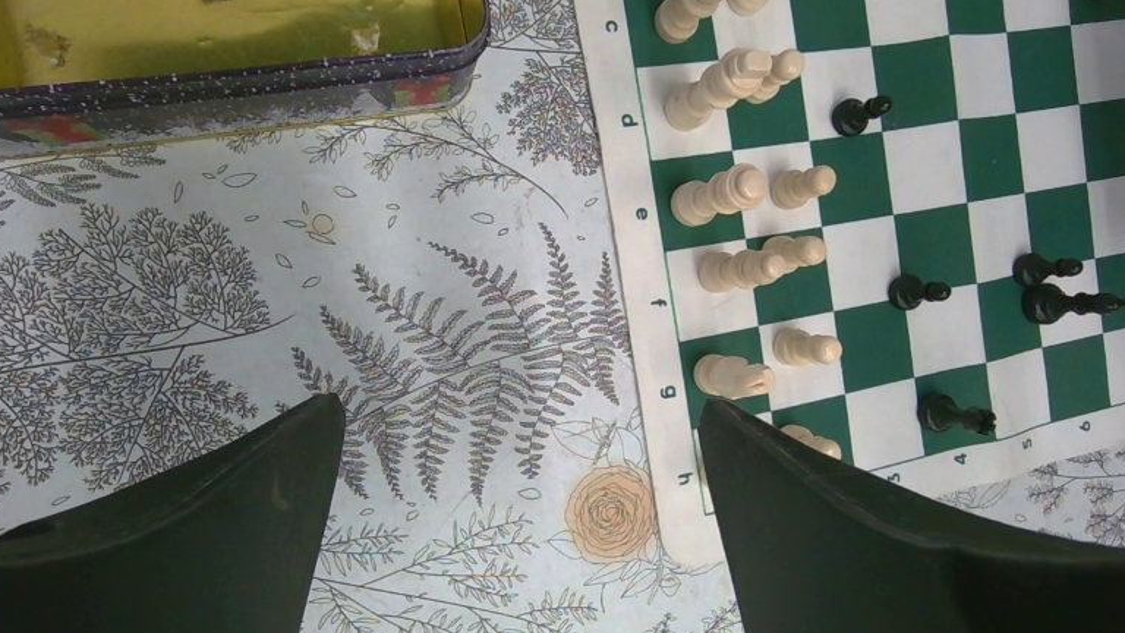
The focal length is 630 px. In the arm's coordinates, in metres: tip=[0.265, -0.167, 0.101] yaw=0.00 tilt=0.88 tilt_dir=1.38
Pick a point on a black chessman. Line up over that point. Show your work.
Black chessman: pixel (942, 413)
Going straight down, the gripper lands at: (473, 378)
Error right in the image ≈ 0.209 m
Error up in the image ≈ -0.018 m
Image right, in the arm's axes = (cos(yaw), sin(yaw)) = (cos(0.00), sin(0.00)) = (1.000, 0.000)
Image up, in the arm's axes = (-sin(yaw), cos(yaw)) = (0.000, 1.000)
Move = error right * image right + error up * image up = 0.209 * (1.000, 0.000) + (-0.018) * (0.000, 1.000) = (0.209, -0.018) m
Target = tip + move = (0.265, -0.167) + (0.209, -0.018) = (0.474, -0.185) m
Length of the move = sqrt(0.209^2 + (-0.018)^2) = 0.210 m
Lined up already (within 0.02 m)? 0.210 >= 0.02, so no
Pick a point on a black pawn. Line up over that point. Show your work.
Black pawn: pixel (856, 113)
Going straight down, the gripper lands at: (473, 378)
Error right in the image ≈ 0.160 m
Error up in the image ≈ 0.111 m
Image right, in the arm's axes = (cos(yaw), sin(yaw)) = (cos(0.00), sin(0.00)) = (1.000, 0.000)
Image up, in the arm's axes = (-sin(yaw), cos(yaw)) = (0.000, 1.000)
Move = error right * image right + error up * image up = 0.160 * (1.000, 0.000) + 0.111 * (0.000, 1.000) = (0.160, 0.111) m
Target = tip + move = (0.265, -0.167) + (0.160, 0.111) = (0.425, -0.056) m
Length of the move = sqrt(0.160^2 + 0.111^2) = 0.195 m
Lined up already (within 0.02 m)? 0.195 >= 0.02, so no
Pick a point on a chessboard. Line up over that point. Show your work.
Chessboard: pixel (993, 175)
Going straight down, the gripper lands at: (473, 378)
Error right in the image ≈ 0.240 m
Error up in the image ≈ 0.092 m
Image right, in the arm's axes = (cos(yaw), sin(yaw)) = (cos(0.00), sin(0.00)) = (1.000, 0.000)
Image up, in the arm's axes = (-sin(yaw), cos(yaw)) = (0.000, 1.000)
Move = error right * image right + error up * image up = 0.240 * (1.000, 0.000) + 0.092 * (0.000, 1.000) = (0.240, 0.092) m
Target = tip + move = (0.265, -0.167) + (0.240, 0.092) = (0.505, -0.075) m
Length of the move = sqrt(0.240^2 + 0.092^2) = 0.257 m
Lined up already (within 0.02 m)? 0.257 >= 0.02, so no
